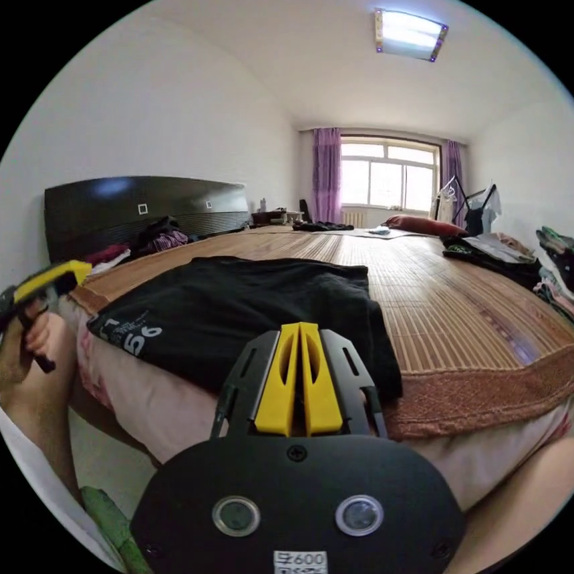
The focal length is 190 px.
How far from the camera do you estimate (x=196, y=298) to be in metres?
0.304

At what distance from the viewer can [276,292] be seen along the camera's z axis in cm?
32.0

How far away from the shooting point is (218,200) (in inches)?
84.60

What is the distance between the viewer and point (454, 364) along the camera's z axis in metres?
0.135

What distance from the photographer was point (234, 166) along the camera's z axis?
2.356 m

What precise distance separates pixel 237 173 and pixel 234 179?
0.410ft

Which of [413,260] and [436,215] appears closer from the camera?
[413,260]

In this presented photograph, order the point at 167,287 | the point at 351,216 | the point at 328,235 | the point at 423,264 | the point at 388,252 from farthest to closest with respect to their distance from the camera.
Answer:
the point at 351,216 → the point at 328,235 → the point at 388,252 → the point at 423,264 → the point at 167,287

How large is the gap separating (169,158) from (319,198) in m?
3.880

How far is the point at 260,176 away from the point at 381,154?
343.2 cm

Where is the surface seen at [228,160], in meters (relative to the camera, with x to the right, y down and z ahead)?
(-0.816, -1.731, 2.219)

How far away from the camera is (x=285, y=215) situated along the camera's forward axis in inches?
112.25

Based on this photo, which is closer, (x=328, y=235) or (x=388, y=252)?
(x=388, y=252)

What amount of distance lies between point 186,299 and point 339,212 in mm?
4888

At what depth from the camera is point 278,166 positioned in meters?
3.537

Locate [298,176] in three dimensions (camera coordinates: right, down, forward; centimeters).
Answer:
(26.4, -290.1, 452.8)

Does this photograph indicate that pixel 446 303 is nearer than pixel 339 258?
Yes

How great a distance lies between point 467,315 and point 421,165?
5728mm

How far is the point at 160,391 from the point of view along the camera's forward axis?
0.540ft

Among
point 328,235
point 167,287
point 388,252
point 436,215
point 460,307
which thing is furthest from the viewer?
point 436,215

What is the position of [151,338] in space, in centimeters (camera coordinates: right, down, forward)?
(-18.1, 6.3, 20.8)

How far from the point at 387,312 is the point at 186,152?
2.357m

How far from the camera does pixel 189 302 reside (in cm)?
29.4
